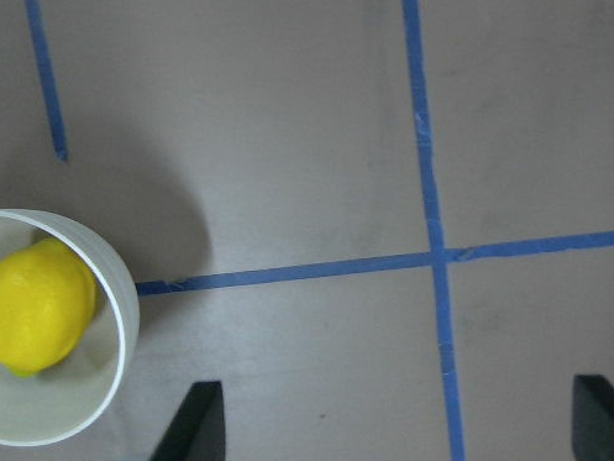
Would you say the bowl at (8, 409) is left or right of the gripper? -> Hmm, left.
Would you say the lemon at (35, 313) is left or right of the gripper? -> Hmm, left.
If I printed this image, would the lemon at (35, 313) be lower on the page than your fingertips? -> No.
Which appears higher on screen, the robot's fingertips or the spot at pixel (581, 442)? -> The robot's fingertips are higher in the photo.
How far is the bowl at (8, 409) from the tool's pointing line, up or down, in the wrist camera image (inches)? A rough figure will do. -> Approximately 5 in down.
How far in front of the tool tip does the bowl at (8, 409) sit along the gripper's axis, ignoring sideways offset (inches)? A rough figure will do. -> About 8 in, forward only.
